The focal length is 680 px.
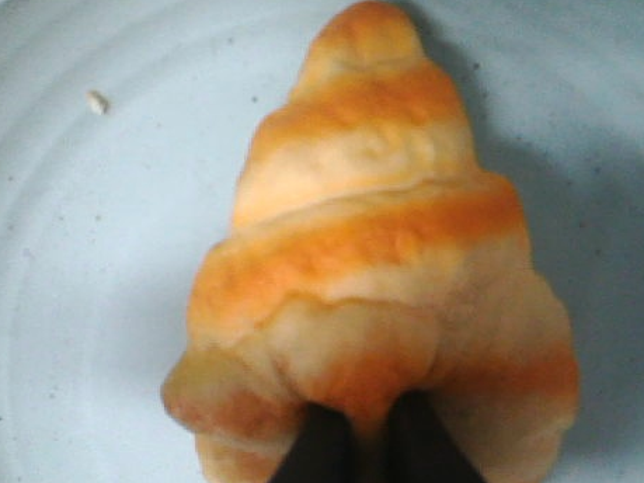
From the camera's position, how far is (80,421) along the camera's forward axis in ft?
0.52

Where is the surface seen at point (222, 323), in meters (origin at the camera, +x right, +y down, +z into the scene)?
(-0.017, 0.014, 0.118)

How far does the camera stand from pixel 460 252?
0.375ft

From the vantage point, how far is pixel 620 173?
0.481 ft

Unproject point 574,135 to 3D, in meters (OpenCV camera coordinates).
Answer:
(0.055, -0.023, 0.147)

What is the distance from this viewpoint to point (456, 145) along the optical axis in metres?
0.12

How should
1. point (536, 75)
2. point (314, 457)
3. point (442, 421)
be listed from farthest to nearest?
point (536, 75), point (442, 421), point (314, 457)

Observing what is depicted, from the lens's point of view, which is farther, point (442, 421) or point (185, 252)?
point (185, 252)

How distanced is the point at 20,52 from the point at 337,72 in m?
0.06

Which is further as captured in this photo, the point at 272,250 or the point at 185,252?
the point at 185,252

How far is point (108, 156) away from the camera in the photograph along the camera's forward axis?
15.2cm

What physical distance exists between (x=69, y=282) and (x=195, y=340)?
48 millimetres

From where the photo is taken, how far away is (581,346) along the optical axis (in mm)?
154

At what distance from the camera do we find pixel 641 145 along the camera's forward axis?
14.3 cm

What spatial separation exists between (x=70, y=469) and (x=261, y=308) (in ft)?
0.25

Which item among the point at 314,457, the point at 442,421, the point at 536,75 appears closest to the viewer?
the point at 314,457

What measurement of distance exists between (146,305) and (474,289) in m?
0.08

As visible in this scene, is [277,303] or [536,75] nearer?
[277,303]

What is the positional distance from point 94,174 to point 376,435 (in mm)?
86

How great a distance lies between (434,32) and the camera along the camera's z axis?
0.14m

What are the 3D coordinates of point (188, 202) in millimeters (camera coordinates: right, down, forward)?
(-29, -8, 154)

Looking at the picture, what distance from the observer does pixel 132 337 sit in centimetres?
15.7

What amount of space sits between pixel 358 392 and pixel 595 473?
0.279 ft
